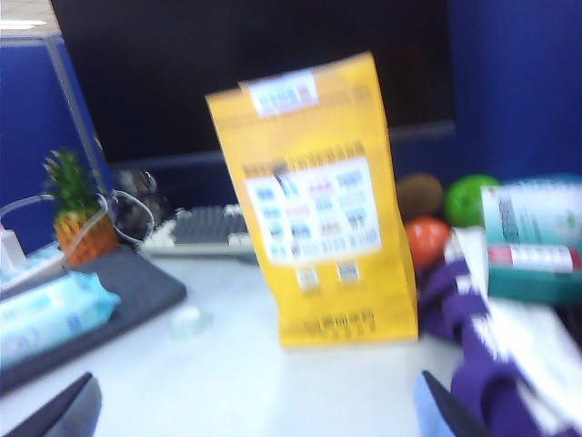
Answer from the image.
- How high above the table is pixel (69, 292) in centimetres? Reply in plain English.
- Relative to the table, the height of pixel (69, 292) is 6.9 centimeters.
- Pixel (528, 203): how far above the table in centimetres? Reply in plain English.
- Measured up from the table, pixel (528, 203) is at 11.4 centimeters.
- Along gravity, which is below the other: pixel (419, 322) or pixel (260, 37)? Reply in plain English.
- Of pixel (419, 322) and pixel (260, 37), pixel (419, 322) is lower.
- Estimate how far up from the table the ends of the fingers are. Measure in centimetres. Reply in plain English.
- The fingertips are 22.5 centimeters off the table.
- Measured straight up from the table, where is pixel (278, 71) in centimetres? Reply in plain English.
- Relative to the table, the height of pixel (278, 71) is 28.8 centimeters.
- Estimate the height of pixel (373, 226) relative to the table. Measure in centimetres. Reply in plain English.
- Relative to the table, the height of pixel (373, 226) is 13.9 centimeters.
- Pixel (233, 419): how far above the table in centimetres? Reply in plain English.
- Pixel (233, 419) is 0.0 centimeters above the table.
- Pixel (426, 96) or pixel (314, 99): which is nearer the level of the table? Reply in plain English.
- Of pixel (426, 96) and pixel (314, 99), pixel (426, 96) is lower.
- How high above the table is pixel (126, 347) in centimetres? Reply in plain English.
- Relative to the table, the height of pixel (126, 347) is 0.0 centimeters.
